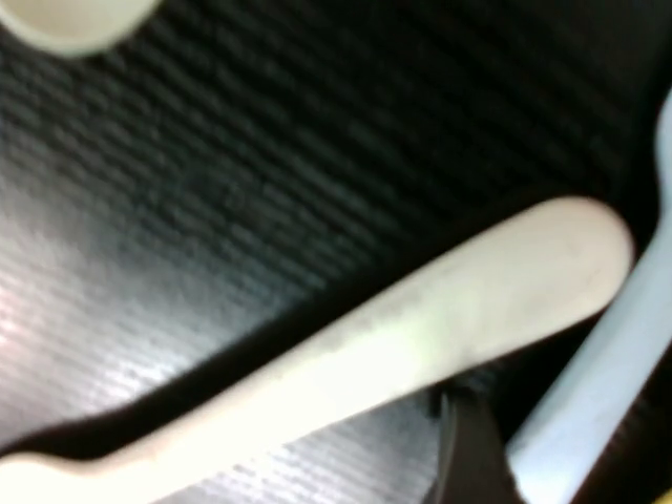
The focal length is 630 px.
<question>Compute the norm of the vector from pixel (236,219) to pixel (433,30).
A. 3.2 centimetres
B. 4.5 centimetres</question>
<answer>B</answer>
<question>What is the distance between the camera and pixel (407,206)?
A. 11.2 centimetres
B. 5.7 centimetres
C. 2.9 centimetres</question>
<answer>A</answer>
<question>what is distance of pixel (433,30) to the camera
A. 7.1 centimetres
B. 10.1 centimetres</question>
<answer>B</answer>
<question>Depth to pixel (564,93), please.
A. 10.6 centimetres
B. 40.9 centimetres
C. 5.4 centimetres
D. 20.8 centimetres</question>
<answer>A</answer>
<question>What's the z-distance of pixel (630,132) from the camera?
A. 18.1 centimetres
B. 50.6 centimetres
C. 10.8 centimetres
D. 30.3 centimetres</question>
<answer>C</answer>
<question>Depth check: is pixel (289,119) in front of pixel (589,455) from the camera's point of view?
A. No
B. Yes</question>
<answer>B</answer>
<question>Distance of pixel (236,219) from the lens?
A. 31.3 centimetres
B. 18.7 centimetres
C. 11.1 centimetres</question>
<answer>C</answer>
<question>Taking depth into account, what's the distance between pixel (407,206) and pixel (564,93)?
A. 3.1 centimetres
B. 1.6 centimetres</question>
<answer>A</answer>
